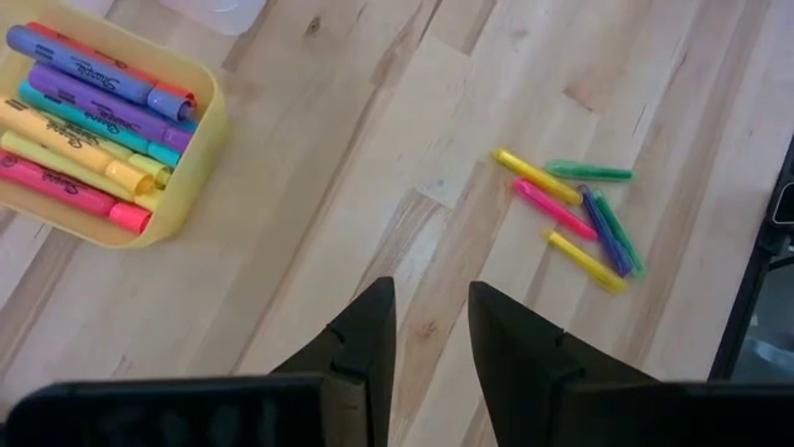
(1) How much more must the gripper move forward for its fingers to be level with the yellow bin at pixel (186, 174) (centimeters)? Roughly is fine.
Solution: 16
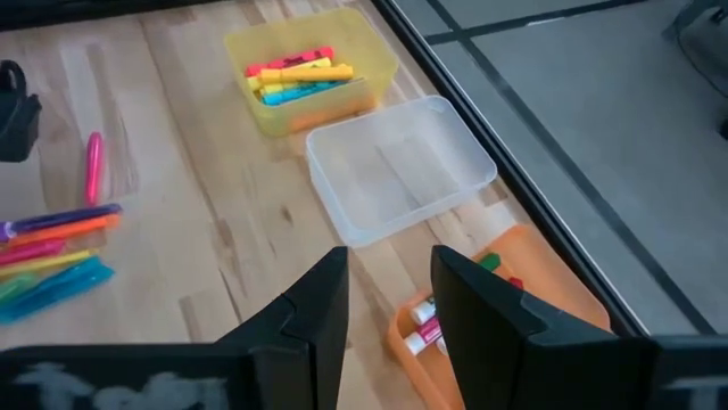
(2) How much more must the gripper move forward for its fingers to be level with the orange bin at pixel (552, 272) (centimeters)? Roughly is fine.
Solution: 24
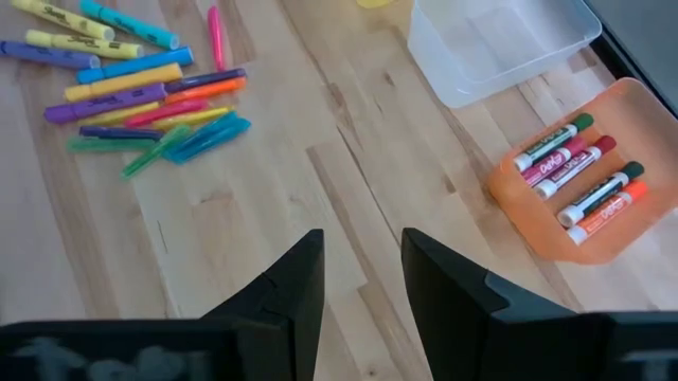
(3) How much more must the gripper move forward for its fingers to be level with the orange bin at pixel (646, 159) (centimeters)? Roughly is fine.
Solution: 28
